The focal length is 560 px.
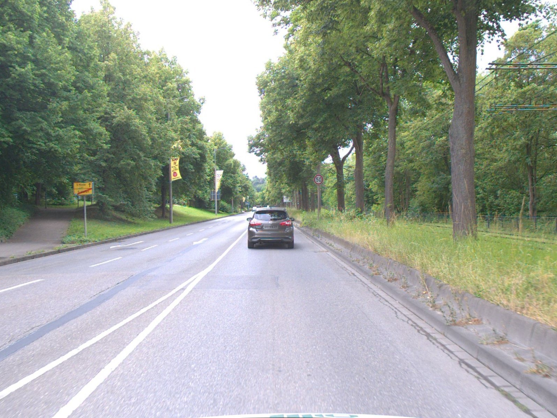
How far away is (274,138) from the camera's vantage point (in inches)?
1347

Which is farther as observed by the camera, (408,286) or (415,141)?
(415,141)

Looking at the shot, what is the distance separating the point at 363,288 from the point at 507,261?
8.74 feet

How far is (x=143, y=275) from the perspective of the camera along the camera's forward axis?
497 inches

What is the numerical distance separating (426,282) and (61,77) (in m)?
21.4

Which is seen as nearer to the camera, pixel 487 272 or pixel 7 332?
pixel 7 332

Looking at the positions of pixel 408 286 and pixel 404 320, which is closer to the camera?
pixel 404 320

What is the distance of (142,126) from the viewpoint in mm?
39526

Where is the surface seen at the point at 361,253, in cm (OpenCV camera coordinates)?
(237, 119, 1598)

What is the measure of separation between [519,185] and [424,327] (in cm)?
4085

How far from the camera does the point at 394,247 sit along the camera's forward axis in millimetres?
12470

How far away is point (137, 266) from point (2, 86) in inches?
589

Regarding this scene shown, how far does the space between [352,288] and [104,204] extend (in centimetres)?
3691

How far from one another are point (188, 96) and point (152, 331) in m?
56.5

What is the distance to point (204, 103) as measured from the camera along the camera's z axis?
61653 mm

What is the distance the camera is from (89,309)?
8.54 meters

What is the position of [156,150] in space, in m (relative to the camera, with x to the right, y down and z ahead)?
(-9.59, -4.38, 44.30)

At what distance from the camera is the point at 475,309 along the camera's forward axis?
23.5 ft

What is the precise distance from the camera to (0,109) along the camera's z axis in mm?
29149

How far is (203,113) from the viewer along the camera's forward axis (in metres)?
61.7

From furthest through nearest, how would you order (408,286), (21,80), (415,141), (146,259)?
(415,141) → (21,80) → (146,259) → (408,286)

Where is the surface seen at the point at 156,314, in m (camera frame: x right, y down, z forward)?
(-1.76, 1.45, 8.13)

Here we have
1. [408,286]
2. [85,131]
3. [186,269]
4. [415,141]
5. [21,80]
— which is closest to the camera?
[408,286]
